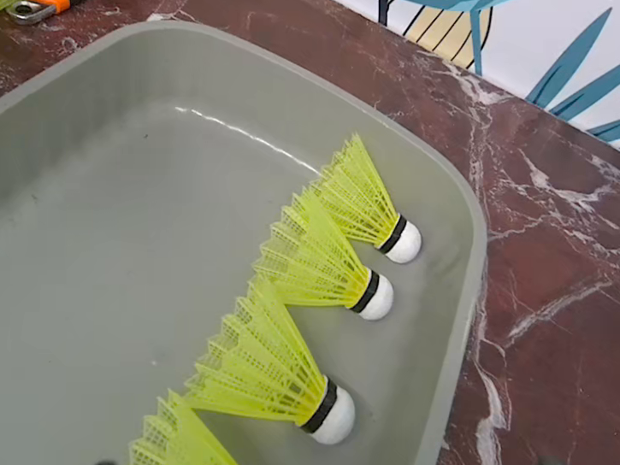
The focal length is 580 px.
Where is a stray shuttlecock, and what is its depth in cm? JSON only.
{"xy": [256, 376], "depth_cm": 26.0}
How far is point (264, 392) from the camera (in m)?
0.264
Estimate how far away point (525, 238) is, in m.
0.434
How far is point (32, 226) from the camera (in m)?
0.322
